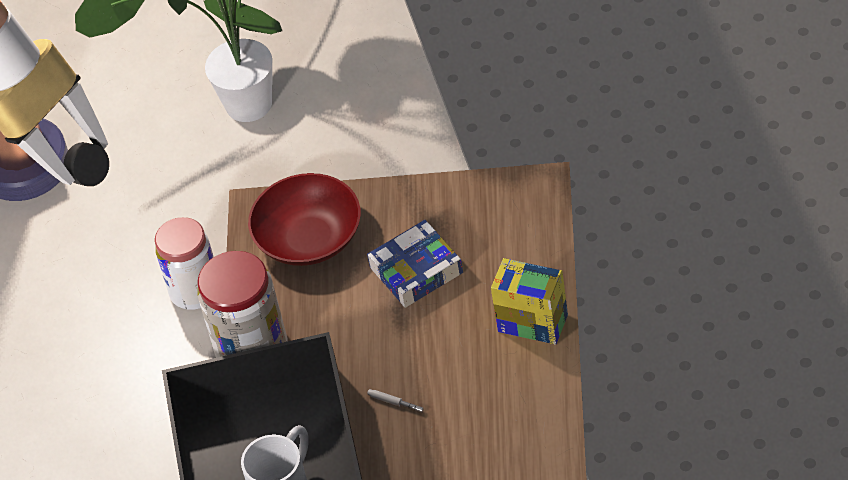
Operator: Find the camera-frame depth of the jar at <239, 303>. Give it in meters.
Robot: 3.21 m
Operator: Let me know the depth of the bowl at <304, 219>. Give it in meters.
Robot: 3.45 m
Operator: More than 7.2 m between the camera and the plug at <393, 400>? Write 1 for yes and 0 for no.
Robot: 0
